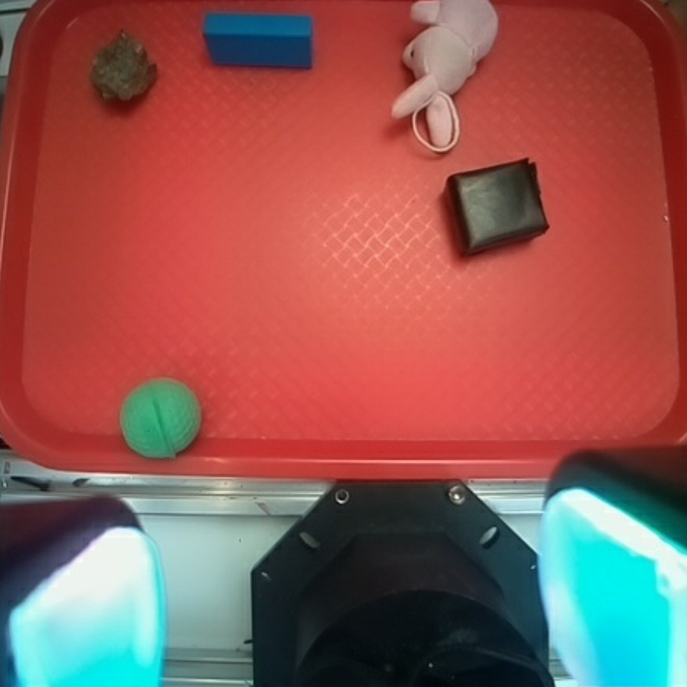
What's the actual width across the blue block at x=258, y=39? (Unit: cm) 3.0 cm.
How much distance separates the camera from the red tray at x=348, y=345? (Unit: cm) 31.3 cm.
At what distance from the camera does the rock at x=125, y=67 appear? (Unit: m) 0.305 m.
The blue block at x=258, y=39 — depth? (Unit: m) 0.307 m.
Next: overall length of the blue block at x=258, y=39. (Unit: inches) 2.6 in.
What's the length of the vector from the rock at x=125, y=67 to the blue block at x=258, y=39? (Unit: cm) 8.4 cm.
